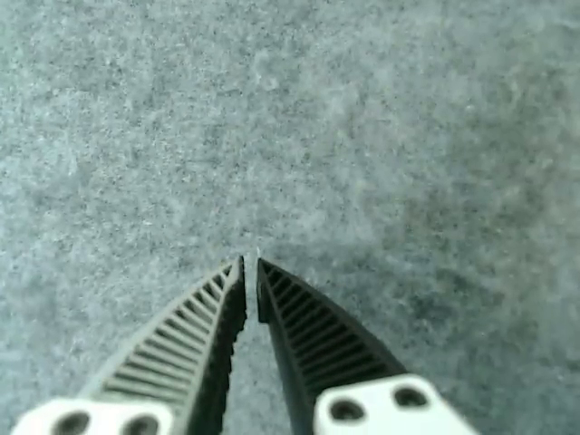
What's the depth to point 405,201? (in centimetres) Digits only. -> 14.1
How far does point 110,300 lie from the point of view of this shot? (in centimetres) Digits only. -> 13.9
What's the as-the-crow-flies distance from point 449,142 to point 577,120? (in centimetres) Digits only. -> 4.8
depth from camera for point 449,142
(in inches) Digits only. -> 5.7
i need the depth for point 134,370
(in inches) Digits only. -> 3.3
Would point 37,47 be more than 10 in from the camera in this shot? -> No
